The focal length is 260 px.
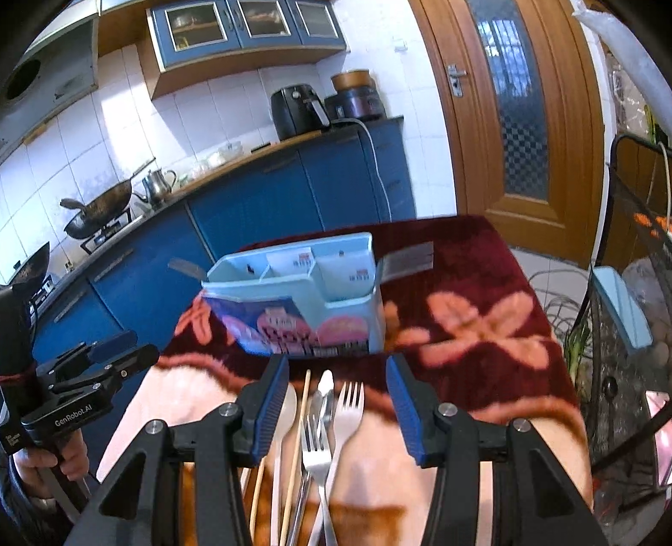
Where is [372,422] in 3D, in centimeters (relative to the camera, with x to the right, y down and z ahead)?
(3.3, 13.2, 20.3)

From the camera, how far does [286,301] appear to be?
0.22 meters

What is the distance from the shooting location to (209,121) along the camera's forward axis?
1059 millimetres

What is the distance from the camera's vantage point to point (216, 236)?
0.77 metres

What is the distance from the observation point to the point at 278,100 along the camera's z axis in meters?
1.07

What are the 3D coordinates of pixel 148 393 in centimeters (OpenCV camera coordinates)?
(-29.4, 18.1, 29.7)

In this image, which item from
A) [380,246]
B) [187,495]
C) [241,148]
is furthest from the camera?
[241,148]

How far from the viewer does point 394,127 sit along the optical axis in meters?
1.30

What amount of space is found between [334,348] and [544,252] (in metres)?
1.46

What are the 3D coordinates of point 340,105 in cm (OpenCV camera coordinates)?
(2.2, -92.2, 122.7)

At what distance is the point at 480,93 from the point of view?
36.28 inches

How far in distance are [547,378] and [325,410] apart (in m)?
0.22

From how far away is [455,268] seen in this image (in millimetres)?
350

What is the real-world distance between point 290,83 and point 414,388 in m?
1.76

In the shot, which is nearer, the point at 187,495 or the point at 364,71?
the point at 187,495

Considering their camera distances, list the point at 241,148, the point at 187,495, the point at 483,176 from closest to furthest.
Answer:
the point at 187,495 → the point at 241,148 → the point at 483,176

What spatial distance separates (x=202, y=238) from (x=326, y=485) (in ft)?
2.51

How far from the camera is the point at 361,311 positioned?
24.1 cm

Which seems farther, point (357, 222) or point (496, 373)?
point (357, 222)

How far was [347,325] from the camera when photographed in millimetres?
248

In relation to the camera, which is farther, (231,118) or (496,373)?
(231,118)

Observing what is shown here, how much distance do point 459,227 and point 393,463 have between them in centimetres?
41.0

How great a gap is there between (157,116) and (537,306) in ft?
4.86
